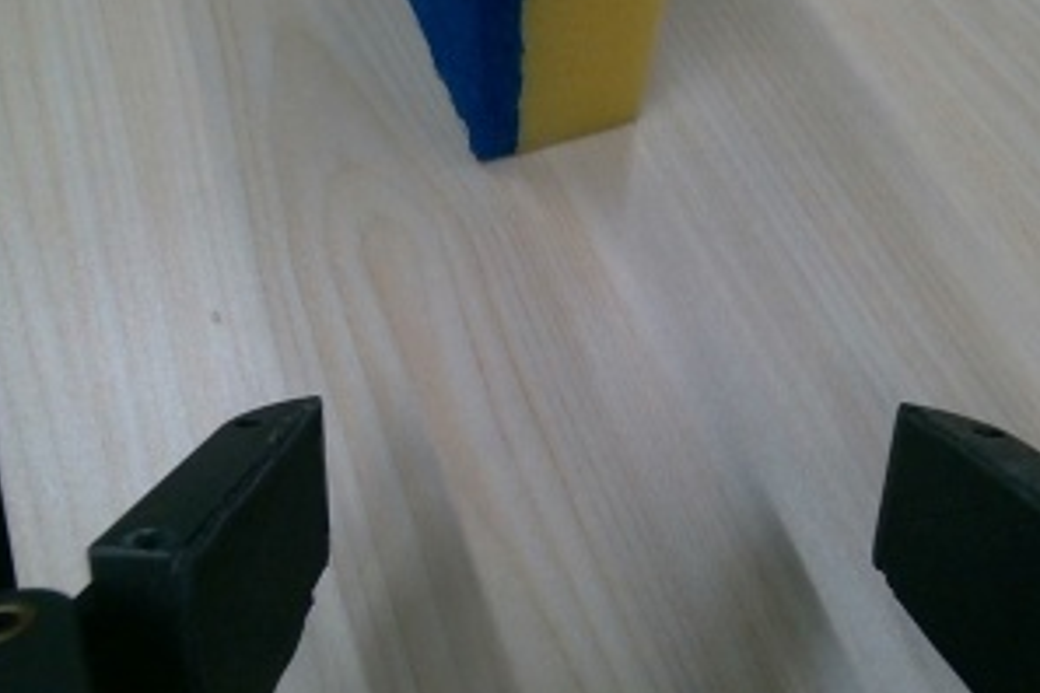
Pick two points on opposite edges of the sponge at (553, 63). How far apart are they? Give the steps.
True size ≈ 3.9 cm
Opposite edges: (435, 63), (649, 63)
Apparent size = 649 - 435 = 214 px
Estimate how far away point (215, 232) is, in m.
0.138
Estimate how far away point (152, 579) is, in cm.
6.1
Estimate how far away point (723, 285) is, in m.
0.136
